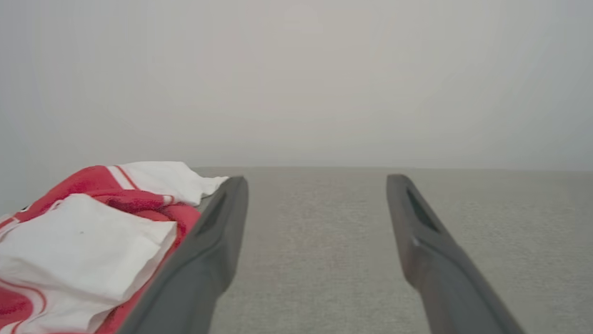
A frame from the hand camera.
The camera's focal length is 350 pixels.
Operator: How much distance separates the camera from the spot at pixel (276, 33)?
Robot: about 23.0 inches
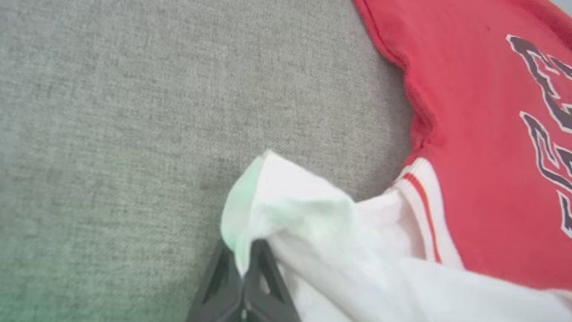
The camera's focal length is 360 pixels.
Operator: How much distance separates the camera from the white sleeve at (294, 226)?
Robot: about 3.8 inches
